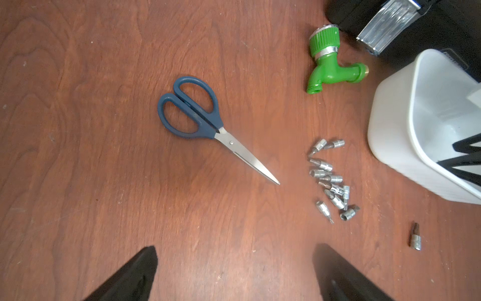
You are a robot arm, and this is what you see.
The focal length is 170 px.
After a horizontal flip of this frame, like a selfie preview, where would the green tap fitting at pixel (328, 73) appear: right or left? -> Left.
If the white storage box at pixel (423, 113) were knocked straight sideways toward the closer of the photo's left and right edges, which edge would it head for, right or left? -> Right.
